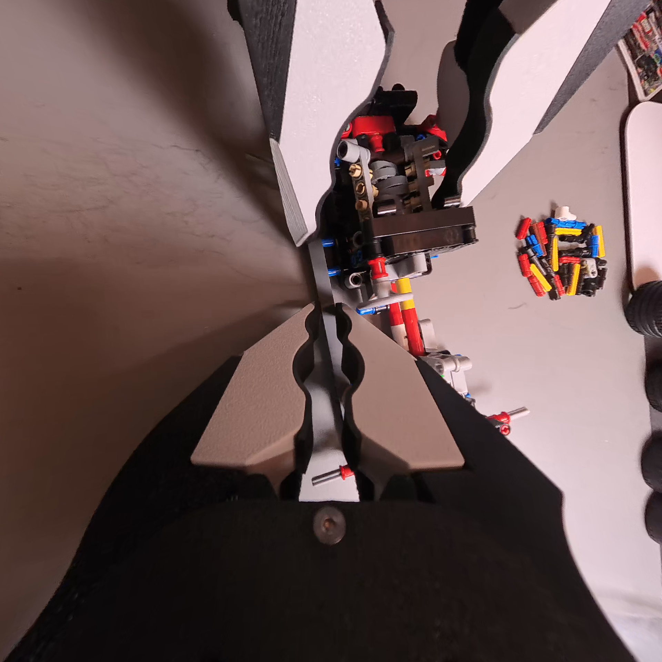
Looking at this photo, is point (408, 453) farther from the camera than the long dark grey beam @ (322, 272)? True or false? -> False.
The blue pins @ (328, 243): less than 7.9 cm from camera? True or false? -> False.
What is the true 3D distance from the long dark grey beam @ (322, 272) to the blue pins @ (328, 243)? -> 1.6 cm.
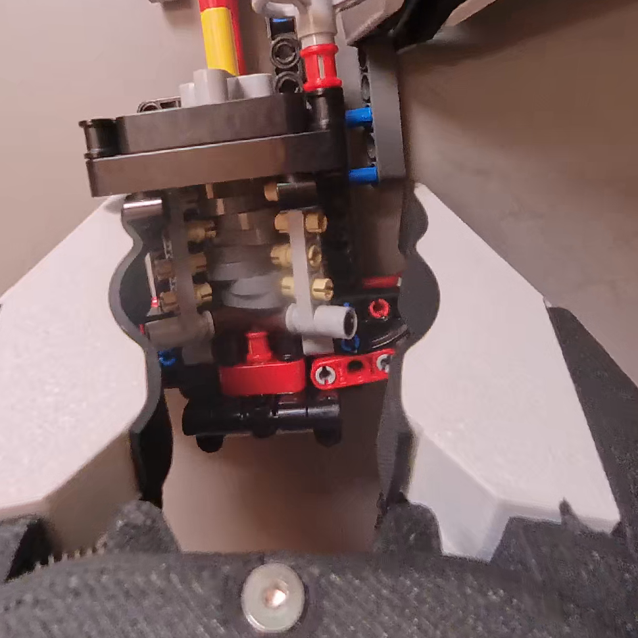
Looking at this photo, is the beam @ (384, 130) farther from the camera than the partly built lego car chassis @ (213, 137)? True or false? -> True.
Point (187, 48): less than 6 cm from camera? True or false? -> False.
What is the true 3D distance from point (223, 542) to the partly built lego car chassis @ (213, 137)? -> 14.2 cm.
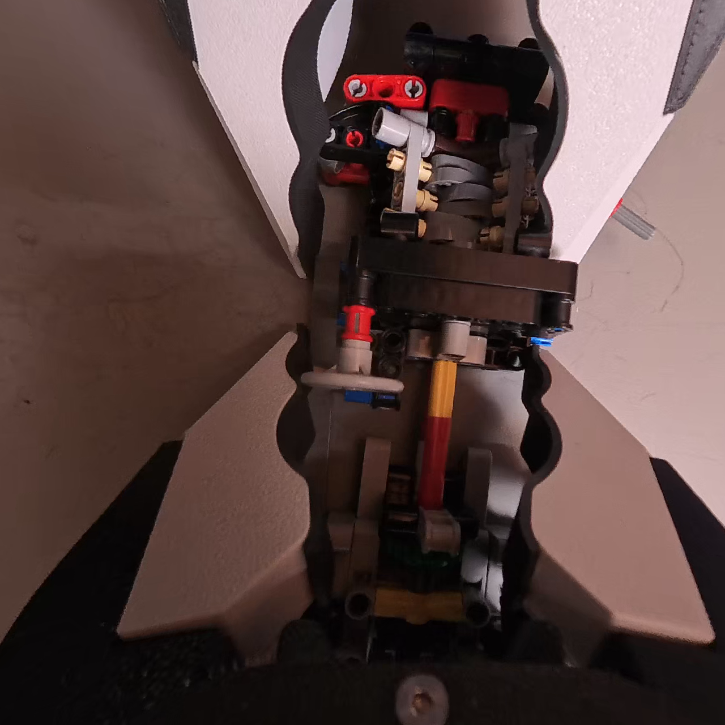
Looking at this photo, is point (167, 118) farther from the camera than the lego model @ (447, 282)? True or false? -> True.
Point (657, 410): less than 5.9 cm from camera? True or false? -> False.
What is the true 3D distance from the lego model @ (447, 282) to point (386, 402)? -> 4.2 cm.
